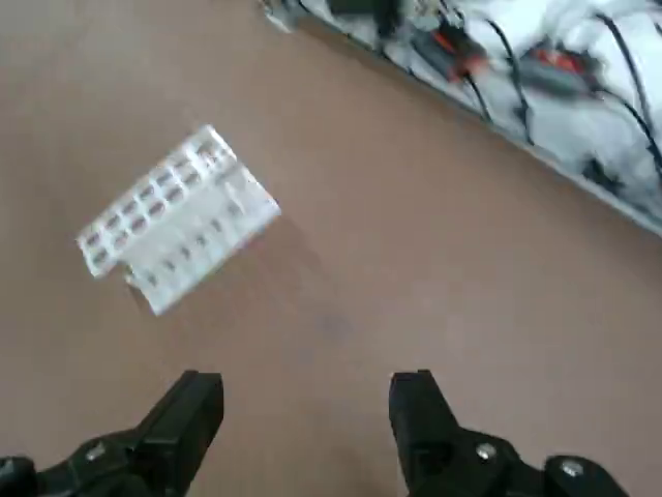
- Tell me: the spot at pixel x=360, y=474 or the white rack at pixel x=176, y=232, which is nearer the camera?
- Pretty sure it's the spot at pixel x=360, y=474.
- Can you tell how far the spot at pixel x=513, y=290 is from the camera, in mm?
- Roughly 411 mm from the viewpoint.
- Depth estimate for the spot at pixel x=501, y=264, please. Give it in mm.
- Maybe 424 mm.
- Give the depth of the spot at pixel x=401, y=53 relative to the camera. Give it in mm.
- Roughly 569 mm from the viewpoint.
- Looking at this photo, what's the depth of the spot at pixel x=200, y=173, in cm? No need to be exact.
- I'd estimate 47 cm.
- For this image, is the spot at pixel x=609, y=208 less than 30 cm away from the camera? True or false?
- false
